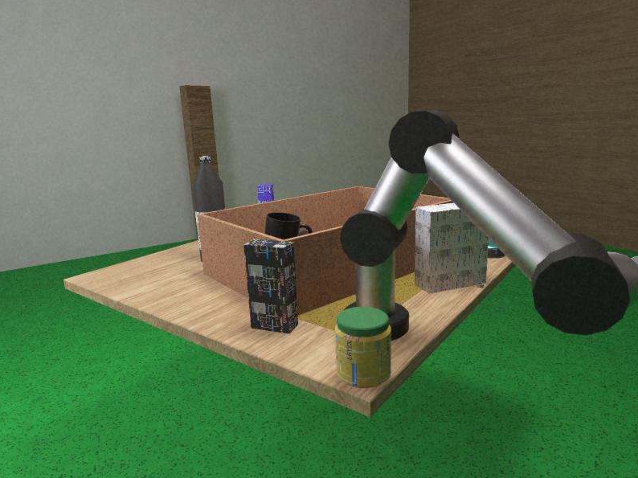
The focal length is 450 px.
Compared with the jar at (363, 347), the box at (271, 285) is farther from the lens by 19.3cm.
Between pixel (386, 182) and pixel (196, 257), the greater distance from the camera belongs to pixel (196, 257).
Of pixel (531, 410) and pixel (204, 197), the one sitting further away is pixel (531, 410).
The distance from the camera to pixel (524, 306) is 244.4cm.
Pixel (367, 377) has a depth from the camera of 68.2cm.
